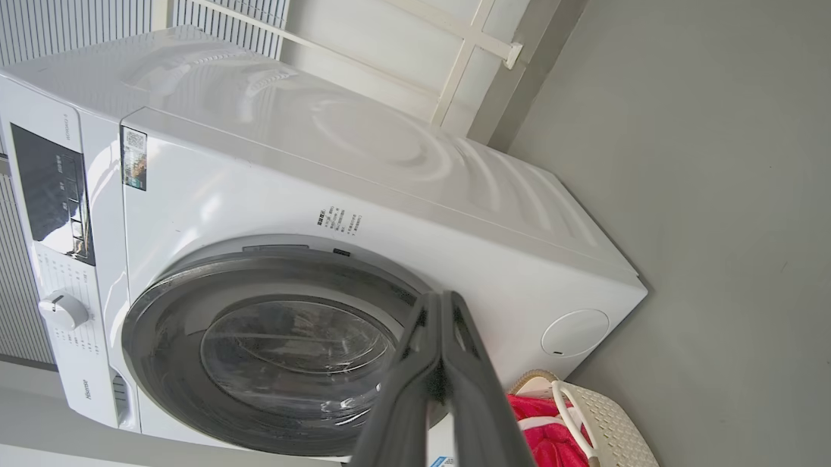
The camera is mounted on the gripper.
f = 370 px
Q1. How wide does the hand have to open to take the white knob in inches?
A1. 2.1 inches

Q2. What's nearer the camera in this picture, the dark control panel or the white knob?
A2. the dark control panel

